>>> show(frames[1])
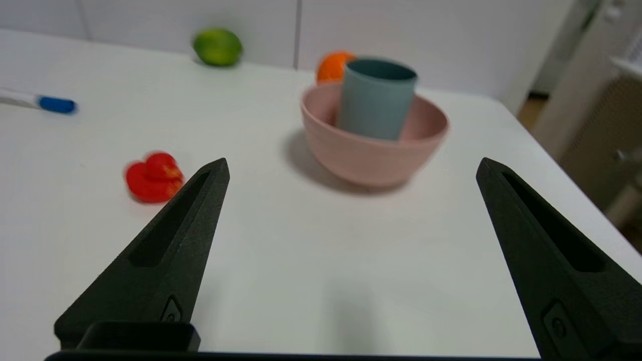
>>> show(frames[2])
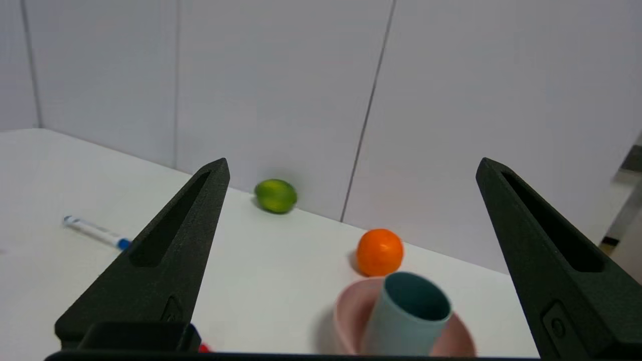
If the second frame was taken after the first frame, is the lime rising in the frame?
No.
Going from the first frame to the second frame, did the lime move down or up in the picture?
Down.
